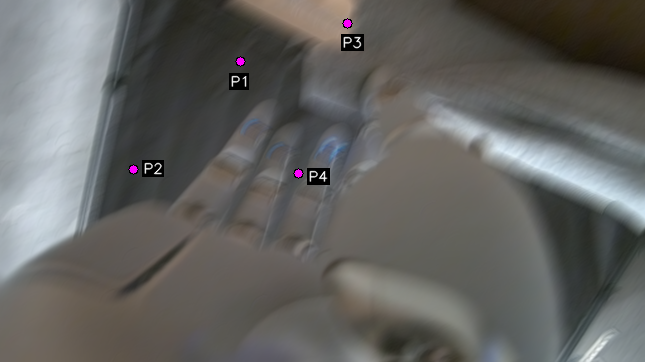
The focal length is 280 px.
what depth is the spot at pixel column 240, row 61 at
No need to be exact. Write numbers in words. Seventy centimetres.
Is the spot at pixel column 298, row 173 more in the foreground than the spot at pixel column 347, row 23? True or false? False.
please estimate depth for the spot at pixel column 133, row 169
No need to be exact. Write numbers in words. Seventy-five centimetres.
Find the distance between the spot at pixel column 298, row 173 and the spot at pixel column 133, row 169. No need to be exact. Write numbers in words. Forty-five centimetres.
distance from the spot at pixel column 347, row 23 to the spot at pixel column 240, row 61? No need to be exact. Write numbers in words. Thirty-eight centimetres.
